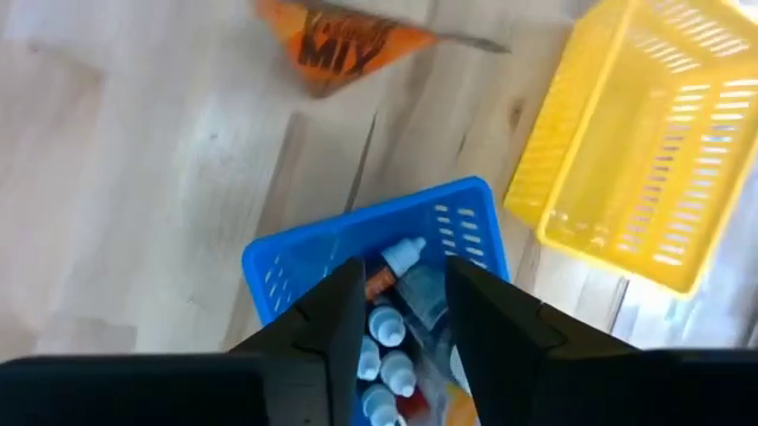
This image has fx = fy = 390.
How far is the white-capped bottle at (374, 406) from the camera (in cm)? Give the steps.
Real span ≈ 1.8 cm
Edge pixels: (362, 409), (395, 402)
Span in the image = √((395 − 362)² + (409 − 402)²) = 34 px
Distance from the camera = focal length × real span ÷ span in the image = 390 × 1.8 ÷ 34 = 20.6 cm
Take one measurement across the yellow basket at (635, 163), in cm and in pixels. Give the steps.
Real span ≈ 11.4 cm
Edge pixels: (550, 89), (749, 169)
Span in the image = √((749 − 550)² + (169 − 89)²) = 214 px
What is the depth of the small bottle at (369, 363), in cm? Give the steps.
Real span ≈ 1.9 cm
Edge pixels: (367, 380), (372, 341)
Span in the image = √((372 − 367)² + (380 − 341)²) = 39 px
Distance from the camera = focal length × real span ÷ span in the image = 390 × 1.9 ÷ 39 = 19.0 cm
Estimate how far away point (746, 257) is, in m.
0.297
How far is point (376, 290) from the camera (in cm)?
21.2
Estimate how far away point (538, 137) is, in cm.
22.7
